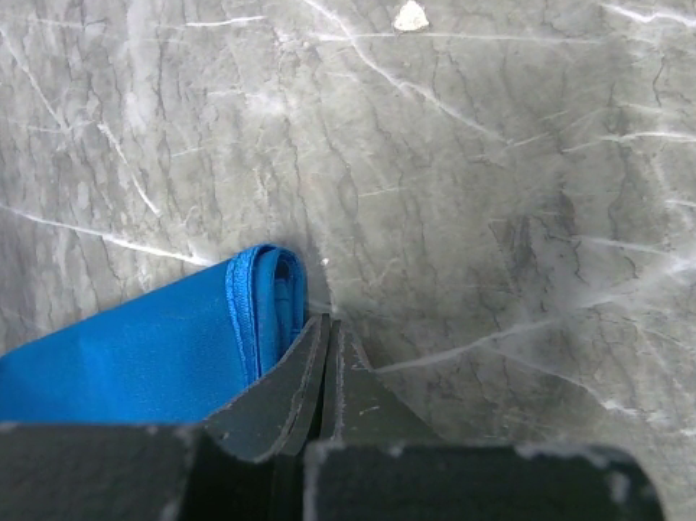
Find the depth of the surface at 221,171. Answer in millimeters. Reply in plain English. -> The surface at 221,171 lies at roughly 178 millimeters from the camera.
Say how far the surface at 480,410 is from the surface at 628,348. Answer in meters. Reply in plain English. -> The distance of the surface at 480,410 from the surface at 628,348 is about 0.037 meters.
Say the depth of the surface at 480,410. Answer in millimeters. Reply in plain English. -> The surface at 480,410 has a depth from the camera of 136 millimeters.
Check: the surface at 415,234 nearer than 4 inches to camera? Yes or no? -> No
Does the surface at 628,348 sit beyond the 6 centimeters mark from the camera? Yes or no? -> Yes
